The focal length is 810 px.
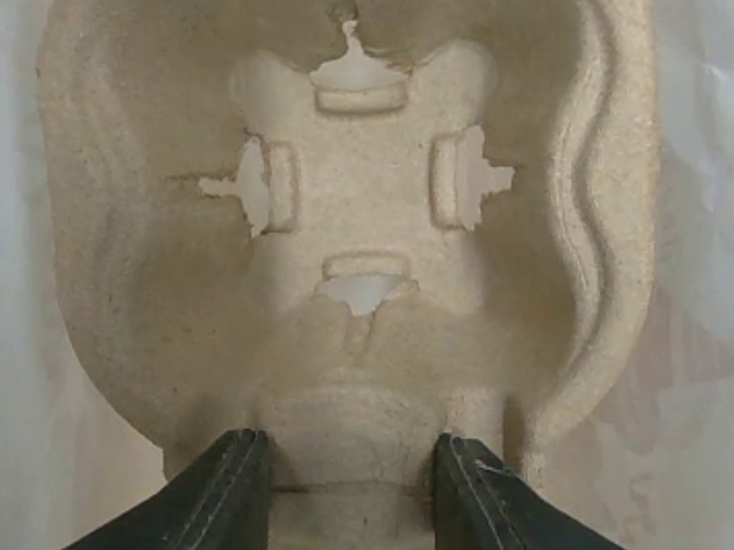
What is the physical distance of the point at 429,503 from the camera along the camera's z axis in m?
0.14

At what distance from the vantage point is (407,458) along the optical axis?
0.14 m

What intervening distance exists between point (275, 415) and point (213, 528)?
49 millimetres

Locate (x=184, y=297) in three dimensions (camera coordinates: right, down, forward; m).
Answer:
(-0.036, 0.005, 0.159)

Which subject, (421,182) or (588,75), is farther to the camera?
(421,182)

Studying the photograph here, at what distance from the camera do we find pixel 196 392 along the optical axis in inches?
5.97

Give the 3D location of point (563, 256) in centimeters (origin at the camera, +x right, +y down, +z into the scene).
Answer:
(3.4, -0.3, 14.1)

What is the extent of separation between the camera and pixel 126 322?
0.15m

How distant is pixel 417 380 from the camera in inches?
5.82

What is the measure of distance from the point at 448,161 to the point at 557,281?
0.04 m

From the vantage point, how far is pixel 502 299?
0.539ft

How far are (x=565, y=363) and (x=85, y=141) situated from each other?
92 millimetres

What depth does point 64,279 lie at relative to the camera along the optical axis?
143 mm

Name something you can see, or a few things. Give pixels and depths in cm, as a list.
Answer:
- moulded cup carrier [349,97]: 17.3 cm

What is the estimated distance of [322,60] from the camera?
168 mm

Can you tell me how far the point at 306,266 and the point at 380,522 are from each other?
60mm
